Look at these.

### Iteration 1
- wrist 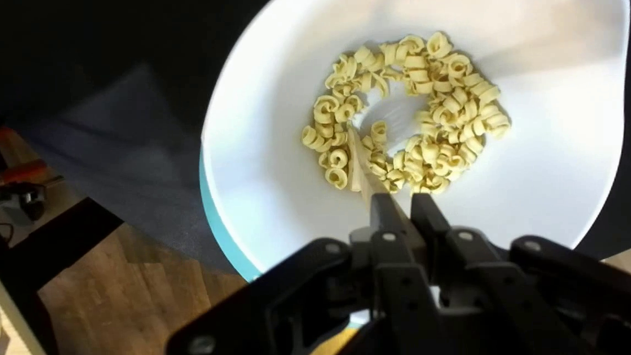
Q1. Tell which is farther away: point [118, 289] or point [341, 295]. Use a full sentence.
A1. Checking point [118, 289] against point [341, 295], the farther from the camera turns out to be point [118, 289].

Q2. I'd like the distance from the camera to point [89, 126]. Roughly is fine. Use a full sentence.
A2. The distance from the camera to point [89, 126] is 531 mm.

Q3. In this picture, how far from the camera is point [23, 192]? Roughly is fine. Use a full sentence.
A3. The distance from the camera to point [23, 192] is 601 mm.

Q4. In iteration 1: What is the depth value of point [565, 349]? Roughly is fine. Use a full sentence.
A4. Point [565, 349] lies at roughly 71 mm from the camera.


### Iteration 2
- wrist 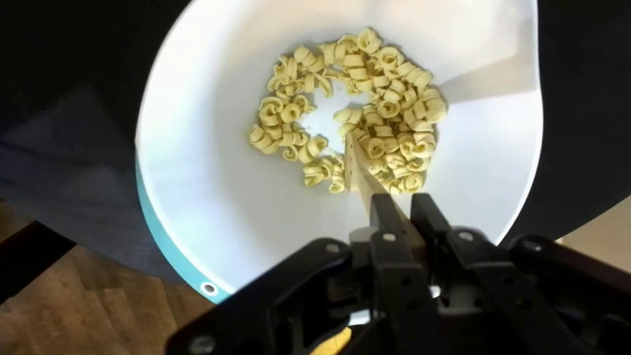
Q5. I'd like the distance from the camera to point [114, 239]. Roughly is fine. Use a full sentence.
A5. The depth of point [114, 239] is 550 mm.

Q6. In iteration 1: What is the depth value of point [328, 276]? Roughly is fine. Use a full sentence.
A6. Point [328, 276] is at a depth of 113 mm.


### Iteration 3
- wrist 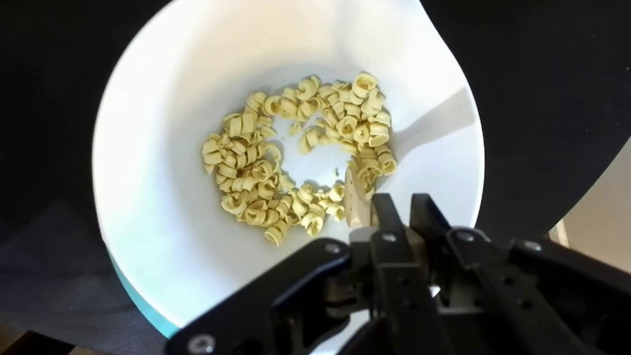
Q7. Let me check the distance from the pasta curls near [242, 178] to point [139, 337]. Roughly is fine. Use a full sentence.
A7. The pasta curls near [242, 178] and point [139, 337] sit about 286 mm from each other.

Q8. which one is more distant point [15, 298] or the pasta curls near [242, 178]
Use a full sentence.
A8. Of point [15, 298] and the pasta curls near [242, 178], the more remote from the camera is point [15, 298].


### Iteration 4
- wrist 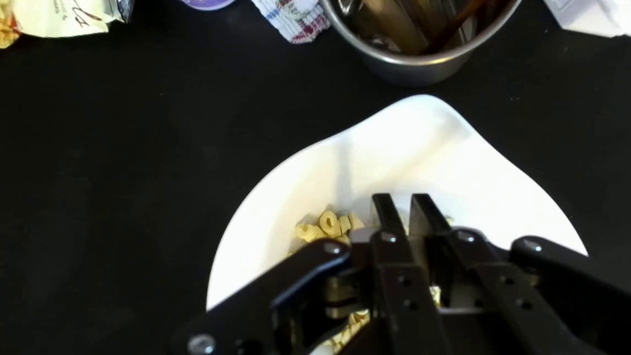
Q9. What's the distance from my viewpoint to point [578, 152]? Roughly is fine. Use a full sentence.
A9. The photo places point [578, 152] at a depth of 395 mm.

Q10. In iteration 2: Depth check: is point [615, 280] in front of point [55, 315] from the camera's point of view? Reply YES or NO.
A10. YES

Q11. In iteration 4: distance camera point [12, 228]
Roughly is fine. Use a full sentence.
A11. Along the camera's viewing axis, point [12, 228] is 553 mm out.

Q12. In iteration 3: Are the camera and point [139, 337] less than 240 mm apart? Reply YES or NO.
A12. NO

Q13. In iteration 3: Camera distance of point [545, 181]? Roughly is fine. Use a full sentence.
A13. The depth of point [545, 181] is 441 mm.

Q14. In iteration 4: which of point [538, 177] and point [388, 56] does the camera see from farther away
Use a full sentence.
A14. Between point [538, 177] and point [388, 56], the greater distance from the camera belongs to point [538, 177].

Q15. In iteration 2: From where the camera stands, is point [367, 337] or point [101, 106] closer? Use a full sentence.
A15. Of the two, point [367, 337] and point [101, 106], the one nearest the camera is point [367, 337].

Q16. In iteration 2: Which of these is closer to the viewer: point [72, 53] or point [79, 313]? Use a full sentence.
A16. Comparing point [72, 53] with point [79, 313], the nearer to the camera is point [72, 53].

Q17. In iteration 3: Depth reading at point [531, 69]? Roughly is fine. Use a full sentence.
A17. Along the camera's viewing axis, point [531, 69] is 418 mm out.

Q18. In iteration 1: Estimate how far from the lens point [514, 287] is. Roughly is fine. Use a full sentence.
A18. Point [514, 287] sits 93 mm from the camera.

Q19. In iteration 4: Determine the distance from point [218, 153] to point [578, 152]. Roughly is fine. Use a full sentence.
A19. The direct distance between point [218, 153] and point [578, 152] works out to 388 mm.

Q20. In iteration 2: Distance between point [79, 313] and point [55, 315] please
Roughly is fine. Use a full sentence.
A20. The actual distance between point [79, 313] and point [55, 315] is close to 121 mm.

